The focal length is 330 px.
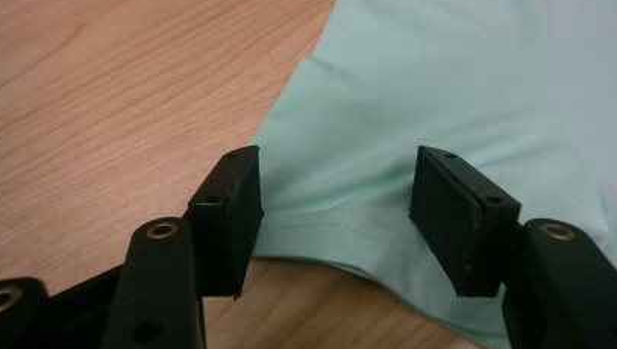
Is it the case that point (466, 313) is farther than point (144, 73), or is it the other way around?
point (144, 73)

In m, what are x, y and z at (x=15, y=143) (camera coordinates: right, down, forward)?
(-0.107, -0.011, 0.119)

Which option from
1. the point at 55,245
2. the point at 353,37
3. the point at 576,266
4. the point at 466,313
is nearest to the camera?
the point at 576,266

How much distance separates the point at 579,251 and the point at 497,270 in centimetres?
1.6

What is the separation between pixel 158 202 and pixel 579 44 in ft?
0.562

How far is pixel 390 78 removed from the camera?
112 mm

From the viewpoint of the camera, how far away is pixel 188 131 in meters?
0.119

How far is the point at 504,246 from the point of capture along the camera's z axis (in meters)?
0.070

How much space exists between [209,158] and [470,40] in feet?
0.369

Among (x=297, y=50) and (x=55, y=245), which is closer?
(x=55, y=245)

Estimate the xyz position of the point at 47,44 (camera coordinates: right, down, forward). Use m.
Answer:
(-0.109, -0.054, 0.135)

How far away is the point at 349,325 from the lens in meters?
0.095

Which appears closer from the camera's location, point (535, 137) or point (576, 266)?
point (576, 266)

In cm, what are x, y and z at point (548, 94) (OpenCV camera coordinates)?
(9.0, -3.0, 12.2)

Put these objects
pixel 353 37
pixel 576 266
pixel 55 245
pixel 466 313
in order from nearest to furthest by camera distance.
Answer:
1. pixel 576 266
2. pixel 466 313
3. pixel 55 245
4. pixel 353 37

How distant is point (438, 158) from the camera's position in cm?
8.4

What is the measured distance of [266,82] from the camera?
12.6 cm

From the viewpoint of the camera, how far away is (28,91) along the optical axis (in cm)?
12.7

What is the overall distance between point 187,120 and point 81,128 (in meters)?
0.040

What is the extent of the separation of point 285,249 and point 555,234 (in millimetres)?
63

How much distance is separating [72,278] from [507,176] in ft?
0.449

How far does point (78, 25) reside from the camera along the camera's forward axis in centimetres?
13.9

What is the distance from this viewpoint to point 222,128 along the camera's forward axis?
4.70 inches
